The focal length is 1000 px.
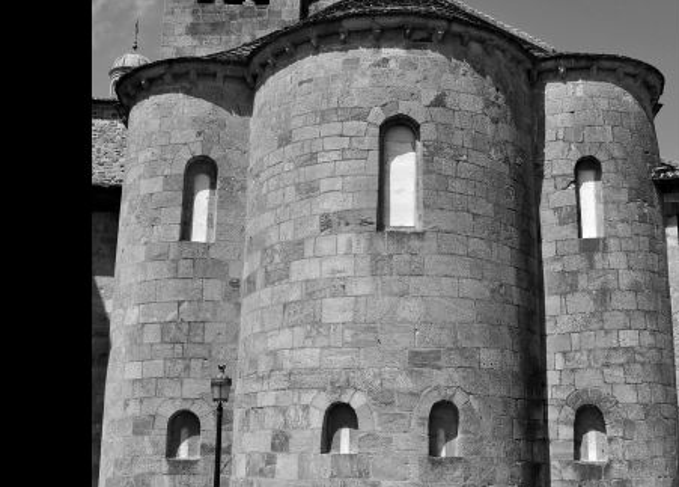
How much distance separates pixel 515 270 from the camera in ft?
59.5

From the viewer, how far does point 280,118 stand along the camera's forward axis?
18.9 m

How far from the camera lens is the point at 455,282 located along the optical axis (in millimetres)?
17255

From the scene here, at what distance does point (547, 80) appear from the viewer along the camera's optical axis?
20469 millimetres

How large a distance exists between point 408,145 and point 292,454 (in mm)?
5707

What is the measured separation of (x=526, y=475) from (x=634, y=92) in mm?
8574

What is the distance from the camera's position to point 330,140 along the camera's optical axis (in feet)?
59.1

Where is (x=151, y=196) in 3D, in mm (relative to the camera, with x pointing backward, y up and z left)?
(-20492, 959, 3828)

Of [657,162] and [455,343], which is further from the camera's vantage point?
[657,162]

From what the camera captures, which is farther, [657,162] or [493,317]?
[657,162]

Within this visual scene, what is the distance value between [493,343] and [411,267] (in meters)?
1.94

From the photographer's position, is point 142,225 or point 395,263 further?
point 142,225

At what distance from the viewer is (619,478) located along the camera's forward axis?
60.6ft

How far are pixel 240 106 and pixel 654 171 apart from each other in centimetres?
878

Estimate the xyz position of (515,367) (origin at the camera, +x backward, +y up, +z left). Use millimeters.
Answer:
(-17576, -2159, -3090)

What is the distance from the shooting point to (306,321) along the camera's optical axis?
56.8ft

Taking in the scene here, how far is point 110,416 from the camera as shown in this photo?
1977 centimetres

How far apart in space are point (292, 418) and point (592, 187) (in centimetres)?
778

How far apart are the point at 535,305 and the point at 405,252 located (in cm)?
307

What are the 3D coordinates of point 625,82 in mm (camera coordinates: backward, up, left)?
(-20699, 3403, -6065)

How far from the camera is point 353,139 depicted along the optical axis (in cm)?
1784
